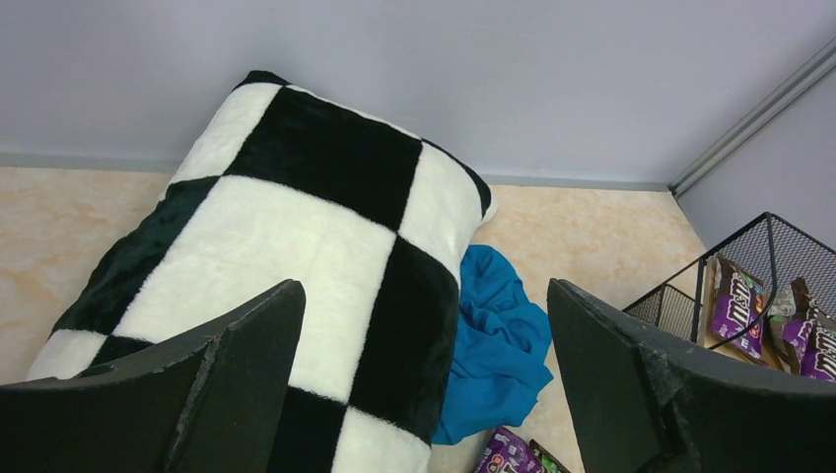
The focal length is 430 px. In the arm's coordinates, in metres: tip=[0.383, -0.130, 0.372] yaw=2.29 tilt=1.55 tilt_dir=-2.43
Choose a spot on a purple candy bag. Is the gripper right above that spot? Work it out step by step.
Purple candy bag: at (506, 452)
Where the gripper would land: (351, 422)
Offset right in the picture ≈ 0.185 m
Offset up in the picture ≈ 0.024 m (measured in the arm's xy plane; from this camera angle, the point appears below the landing spot)
Picture right, in the arm's axes = (cos(yaw), sin(yaw)) = (cos(2.29), sin(2.29)) = (-0.659, 0.752)
Picture up, in the arm's axes = (-sin(yaw), cos(yaw)) = (-0.752, -0.659)
Move = offset right × picture right + offset up × picture up = 0.185 × (-0.659, 0.752) + 0.024 × (-0.752, -0.659) = (-0.140, 0.123) m
New position = tip + move = (0.383, -0.130) + (-0.140, 0.123) = (0.243, -0.007) m
Distance to move = √((-0.140)² + 0.123²) = 0.186 m
Lined up (within 0.02 m)? 0.186 ≥ 0.02, so no
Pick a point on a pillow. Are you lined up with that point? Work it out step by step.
Pillow: at (314, 197)
Where the gripper would land: (351, 422)
Offset right in the picture ≈ -0.053 m
Offset up in the picture ≈ 0.174 m
Picture right, in the arm's axes = (cos(yaw), sin(yaw)) = (cos(2.29), sin(2.29)) = (-0.659, 0.752)
Picture up, in the arm's axes = (-sin(yaw), cos(yaw)) = (-0.752, -0.659)
Move = offset right × picture right + offset up × picture up = -0.053 × (-0.659, 0.752) + 0.174 × (-0.752, -0.659) = (-0.096, -0.155) m
New position = tip + move = (0.383, -0.130) + (-0.096, -0.155) = (0.287, -0.285) m
Distance to move = √((-0.096)² + (-0.155)²) = 0.182 m
Lined up (within 0.02 m)? 0.182 ≥ 0.02, so no
